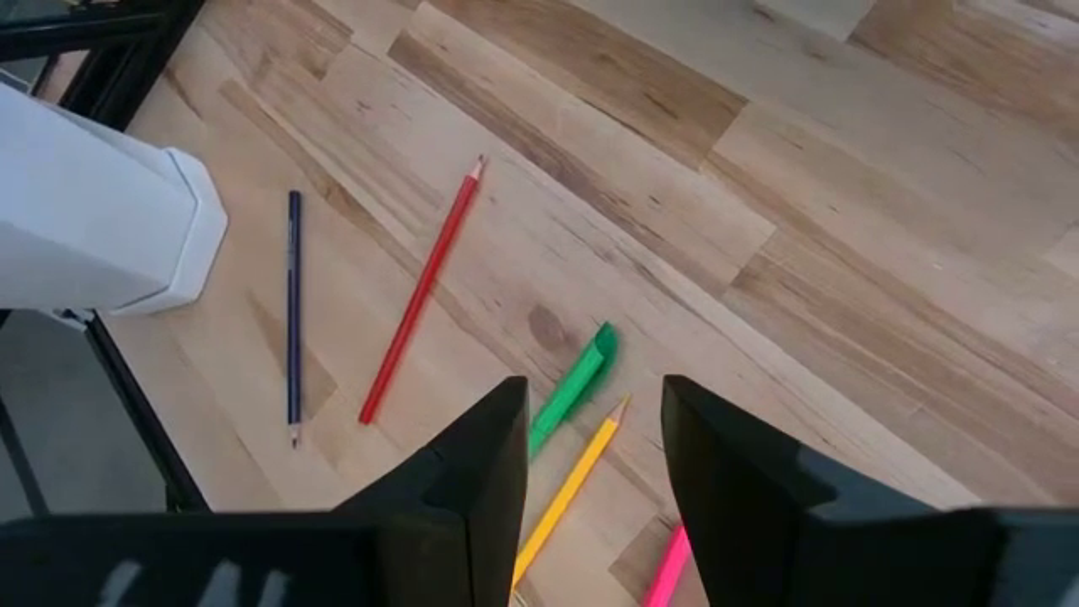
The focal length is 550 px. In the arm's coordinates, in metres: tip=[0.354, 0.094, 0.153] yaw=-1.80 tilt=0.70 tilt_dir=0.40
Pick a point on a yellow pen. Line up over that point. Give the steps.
Yellow pen: pixel (601, 439)
Spot straight below the gripper: (727, 405)
Error right in the image ≈ -0.059 m
Error up in the image ≈ -0.016 m
Image right, in the arm's axes = (cos(yaw), sin(yaw)) = (cos(-1.80), sin(-1.80)) = (-0.227, -0.974)
Image up, in the arm's axes = (-sin(yaw), cos(yaw)) = (0.974, -0.227)
Move = error right × image right + error up × image up = -0.059 × (-0.227, -0.974) + (-0.016) × (0.974, -0.227) = (-0.002, 0.061) m
Goal = tip + move = (0.354, 0.094) + (-0.002, 0.061) = (0.352, 0.155) m
Distance to move = √((-0.002)² + 0.061²) = 0.061 m
Lined up to begin with (within 0.02 m)? 0.061 ≥ 0.02, so no
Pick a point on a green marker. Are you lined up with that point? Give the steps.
Green marker: pixel (594, 363)
Spot straight below the gripper: (727, 405)
Error right in the image ≈ -0.060 m
Error up in the image ≈ 0.021 m
Image right, in the arm's axes = (cos(yaw), sin(yaw)) = (cos(-1.80), sin(-1.80)) = (-0.227, -0.974)
Image up, in the arm's axes = (-sin(yaw), cos(yaw)) = (0.974, -0.227)
Move = error right × image right + error up × image up = -0.060 × (-0.227, -0.974) + 0.021 × (0.974, -0.227) = (0.034, 0.054) m
Goal = tip + move = (0.354, 0.094) + (0.034, 0.054) = (0.388, 0.148) m
Distance to move = √(0.034² + 0.054²) = 0.064 m
Lined up (within 0.02 m)? 0.064 ≥ 0.02, so no
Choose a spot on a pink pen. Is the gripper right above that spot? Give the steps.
Pink pen: pixel (676, 557)
Spot straight below the gripper: (727, 405)
Error right in the image ≈ -0.025 m
Error up in the image ≈ -0.066 m
Image right, in the arm's axes = (cos(yaw), sin(yaw)) = (cos(-1.80), sin(-1.80)) = (-0.227, -0.974)
Image up, in the arm's axes = (-sin(yaw), cos(yaw)) = (0.974, -0.227)
Move = error right × image right + error up × image up = -0.025 × (-0.227, -0.974) + (-0.066) × (0.974, -0.227) = (-0.059, 0.039) m
Goal = tip + move = (0.354, 0.094) + (-0.059, 0.039) = (0.295, 0.133) m
Distance to move = √((-0.059)² + 0.039²) = 0.071 m
Lined up (within 0.02 m)? 0.071 ≥ 0.02, so no
